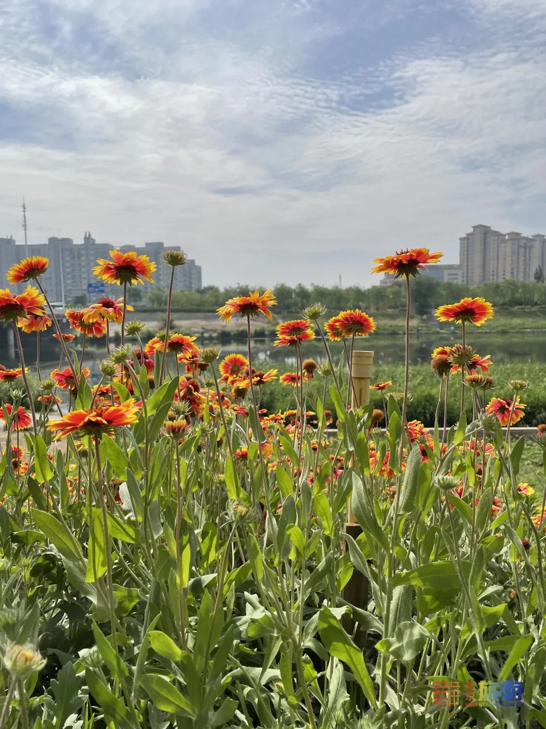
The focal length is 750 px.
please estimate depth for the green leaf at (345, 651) 666 mm
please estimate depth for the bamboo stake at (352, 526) 884 mm
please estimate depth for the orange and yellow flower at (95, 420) 613 mm
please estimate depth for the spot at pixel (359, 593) 851 mm
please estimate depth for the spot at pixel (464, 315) 1037 mm
